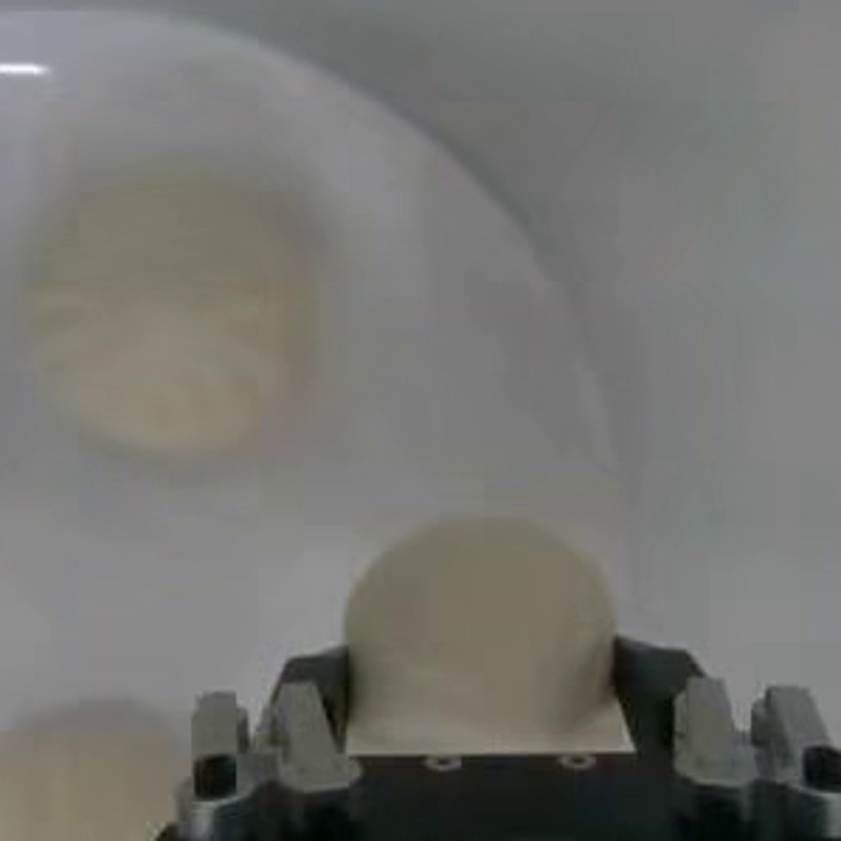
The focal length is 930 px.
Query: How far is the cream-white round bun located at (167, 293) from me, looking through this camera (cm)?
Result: The cream-white round bun located at (167, 293) sits about 26.0 cm away.
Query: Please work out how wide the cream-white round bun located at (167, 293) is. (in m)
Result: About 0.076 m across.
